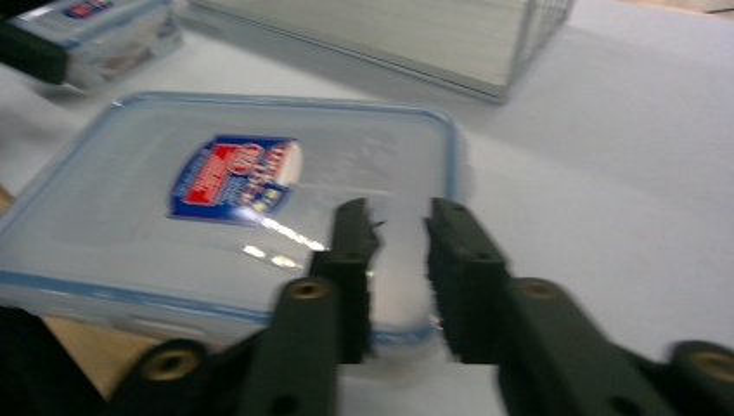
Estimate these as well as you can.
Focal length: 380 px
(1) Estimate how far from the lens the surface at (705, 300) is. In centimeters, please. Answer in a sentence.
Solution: The z-distance from the camera to the surface at (705, 300) is 19.0 centimeters.
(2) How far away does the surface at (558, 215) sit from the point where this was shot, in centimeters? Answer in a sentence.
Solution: From the lens, the surface at (558, 215) is about 22.8 centimeters away.
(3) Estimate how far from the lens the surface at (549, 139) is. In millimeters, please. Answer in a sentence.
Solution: The distance from the camera to the surface at (549, 139) is 269 millimeters.
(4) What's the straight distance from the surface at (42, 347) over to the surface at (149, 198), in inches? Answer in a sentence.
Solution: The actual distance between the surface at (42, 347) and the surface at (149, 198) is close to 4.1 inches.
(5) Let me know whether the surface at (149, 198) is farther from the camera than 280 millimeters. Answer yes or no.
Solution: No.
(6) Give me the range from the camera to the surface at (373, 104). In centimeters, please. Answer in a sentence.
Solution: From where the picture was taken, the surface at (373, 104) is about 21.2 centimeters away.
